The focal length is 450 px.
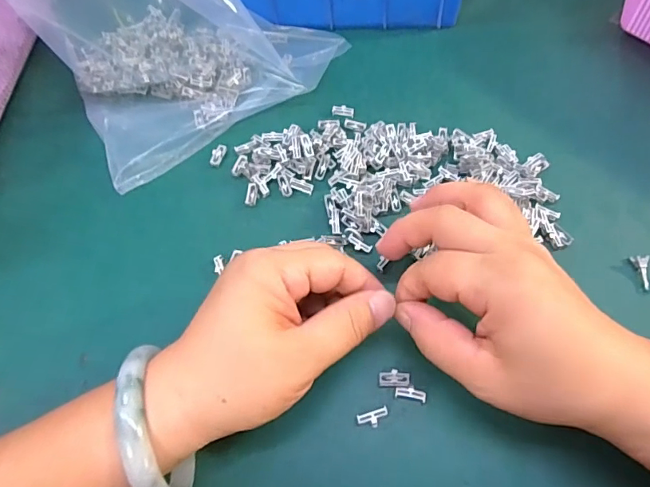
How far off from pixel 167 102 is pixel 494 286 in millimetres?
288

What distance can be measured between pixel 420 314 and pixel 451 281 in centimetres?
2.9

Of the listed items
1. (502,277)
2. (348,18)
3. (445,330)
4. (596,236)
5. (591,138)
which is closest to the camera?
(502,277)

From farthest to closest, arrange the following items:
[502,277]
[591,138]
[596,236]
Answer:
[591,138], [596,236], [502,277]

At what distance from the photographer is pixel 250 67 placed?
355mm

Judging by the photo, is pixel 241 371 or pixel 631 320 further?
pixel 631 320

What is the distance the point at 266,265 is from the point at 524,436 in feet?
0.528

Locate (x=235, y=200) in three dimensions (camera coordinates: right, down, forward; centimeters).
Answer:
(-6.1, -3.2, 31.5)

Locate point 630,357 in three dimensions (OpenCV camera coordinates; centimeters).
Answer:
(12.8, 4.7, 18.4)

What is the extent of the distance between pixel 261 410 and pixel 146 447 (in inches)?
1.73

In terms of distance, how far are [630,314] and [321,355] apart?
0.630 feet

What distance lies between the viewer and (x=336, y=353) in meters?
0.206

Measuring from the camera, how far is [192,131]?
335 millimetres

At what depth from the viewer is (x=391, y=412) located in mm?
252

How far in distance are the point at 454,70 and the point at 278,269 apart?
0.802 ft

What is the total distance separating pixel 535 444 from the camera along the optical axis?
238 mm

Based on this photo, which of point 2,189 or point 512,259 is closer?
point 512,259

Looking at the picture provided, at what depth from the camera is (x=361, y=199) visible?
0.935 ft

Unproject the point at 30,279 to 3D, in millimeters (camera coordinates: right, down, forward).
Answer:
(-181, 19, 300)

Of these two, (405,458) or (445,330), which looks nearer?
(445,330)

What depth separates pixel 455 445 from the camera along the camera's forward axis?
9.50 inches

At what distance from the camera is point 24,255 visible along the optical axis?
0.307 metres

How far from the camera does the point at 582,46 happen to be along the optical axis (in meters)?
0.342
